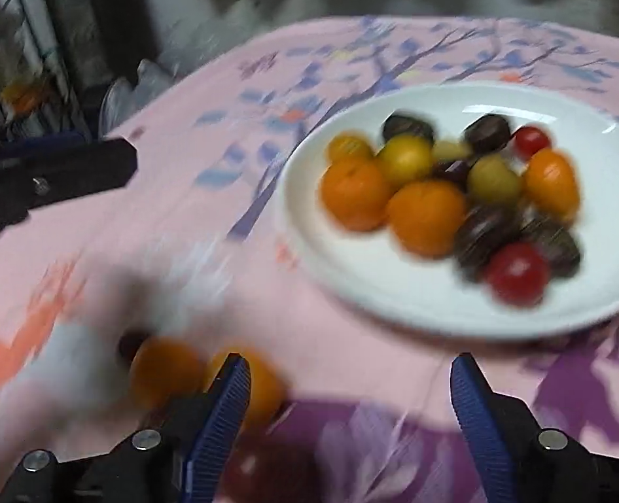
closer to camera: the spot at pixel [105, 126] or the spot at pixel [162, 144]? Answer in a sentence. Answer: Depth-wise, of the spot at pixel [105, 126] and the spot at pixel [162, 144], the nearer is the spot at pixel [162, 144].
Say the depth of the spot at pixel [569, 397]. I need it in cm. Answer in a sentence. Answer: Measured from the camera, the spot at pixel [569, 397] is 14.1 centimeters away.
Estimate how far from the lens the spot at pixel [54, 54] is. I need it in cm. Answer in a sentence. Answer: The spot at pixel [54, 54] appears at a camera distance of 156.7 centimeters.
